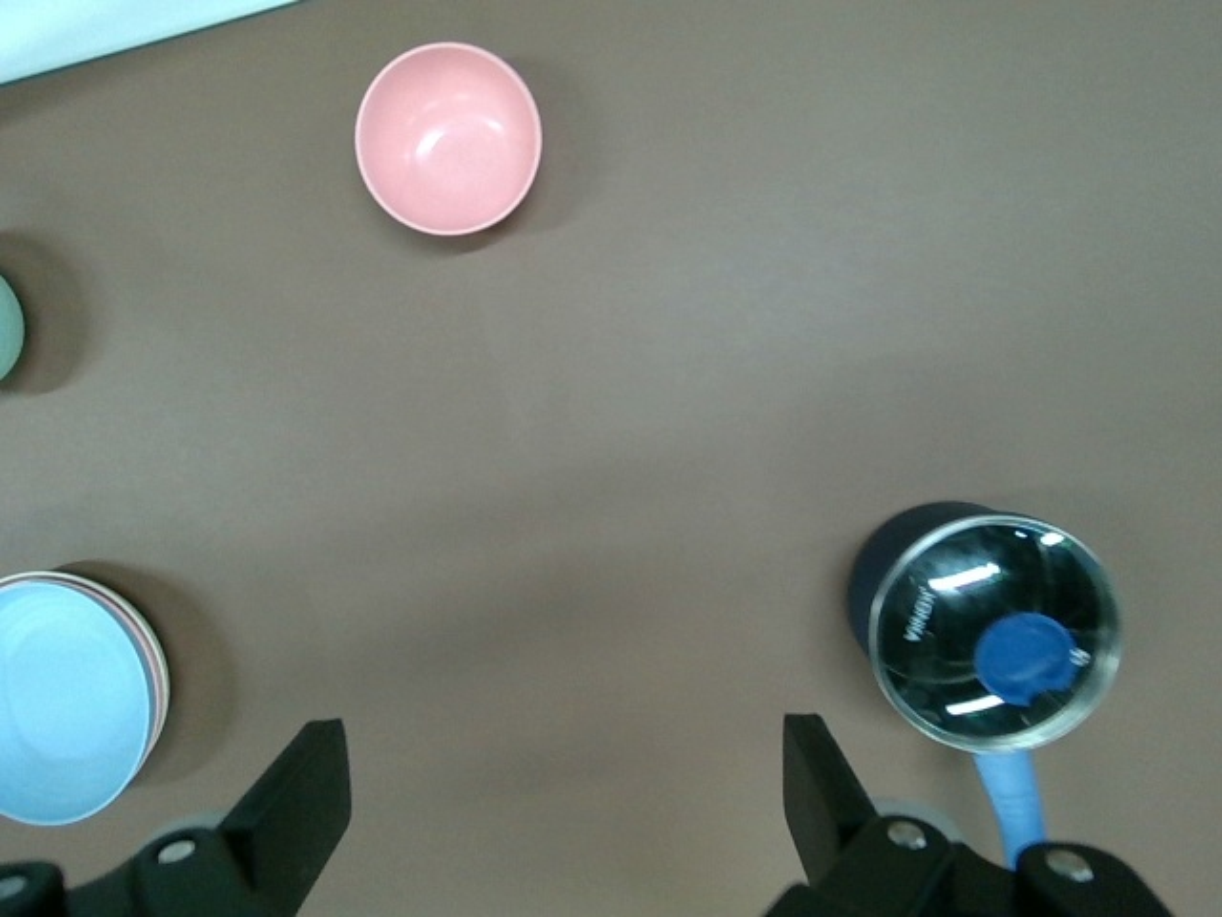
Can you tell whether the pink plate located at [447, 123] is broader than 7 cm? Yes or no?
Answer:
yes
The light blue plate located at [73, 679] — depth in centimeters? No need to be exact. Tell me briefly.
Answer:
62 cm, roughly.
